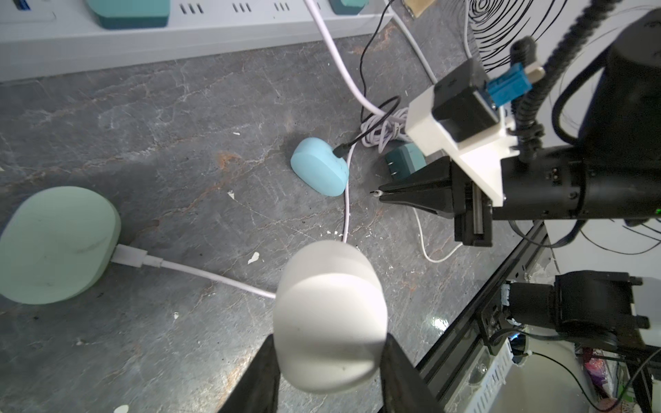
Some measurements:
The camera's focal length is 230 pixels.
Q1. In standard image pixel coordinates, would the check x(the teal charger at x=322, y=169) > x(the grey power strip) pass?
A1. yes

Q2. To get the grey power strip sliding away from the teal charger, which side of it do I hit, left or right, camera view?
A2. right

